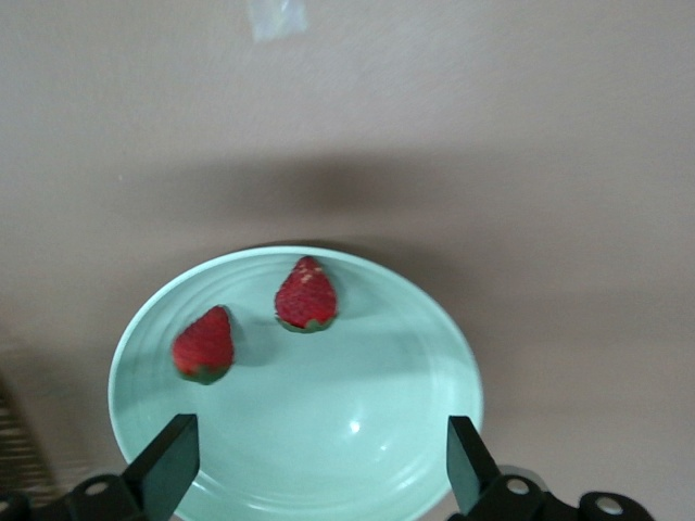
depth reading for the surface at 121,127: 20cm
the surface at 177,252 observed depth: 22cm
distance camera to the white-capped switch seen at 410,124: No white-capped switch visible
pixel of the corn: Corn not visible
